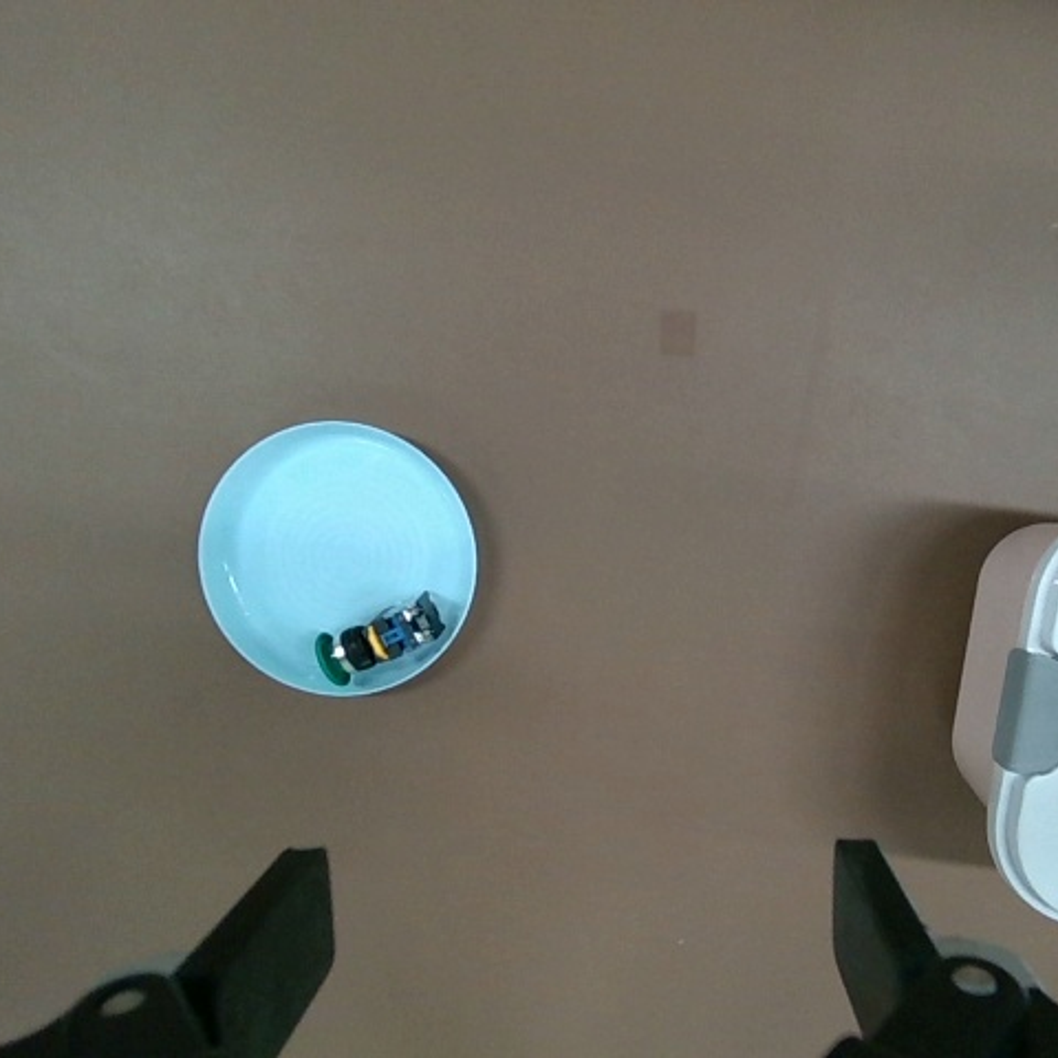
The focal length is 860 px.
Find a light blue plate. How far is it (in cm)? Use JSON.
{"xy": [333, 519], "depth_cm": 57.9}
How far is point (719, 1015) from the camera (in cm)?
62.2
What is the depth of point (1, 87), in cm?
55.0
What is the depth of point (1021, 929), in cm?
61.9
